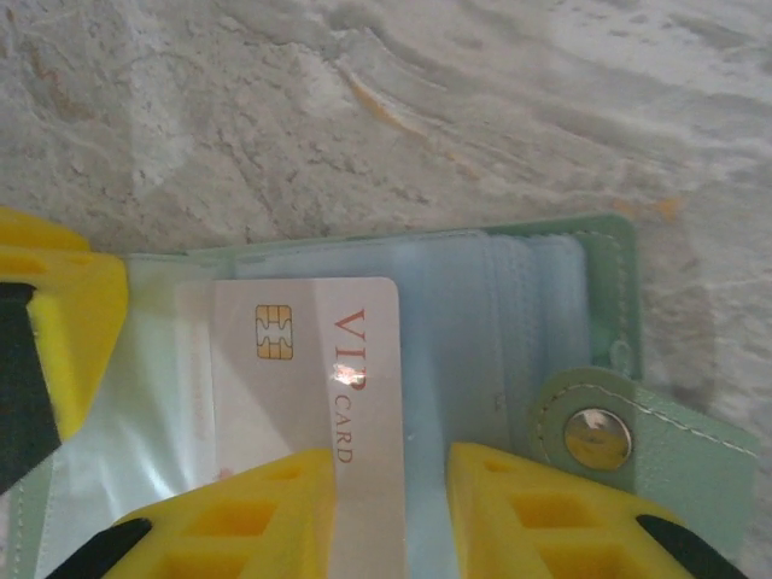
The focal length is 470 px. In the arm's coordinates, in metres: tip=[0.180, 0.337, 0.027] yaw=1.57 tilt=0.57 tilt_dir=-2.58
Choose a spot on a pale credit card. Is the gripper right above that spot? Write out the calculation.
Pale credit card: at (306, 370)
Where the gripper would land: (393, 467)
Gap right in the image ≈ -0.017 m
Gap up in the image ≈ 0.019 m
Image right, in the arm's axes = (cos(yaw), sin(yaw)) = (cos(1.57), sin(1.57)) = (0.001, 1.000)
Image up, in the arm's axes = (-sin(yaw), cos(yaw)) = (-1.000, 0.001)
Move = gap right * image right + gap up * image up = -0.017 * (0.001, 1.000) + 0.019 * (-1.000, 0.001) = (-0.019, -0.017) m
Target = tip + move = (0.180, 0.337) + (-0.019, -0.017) = (0.161, 0.320) m
Distance to move = sqrt((-0.019)^2 + (-0.017)^2) = 0.025 m
Lined up (within 0.02 m)? 0.025 >= 0.02, so no
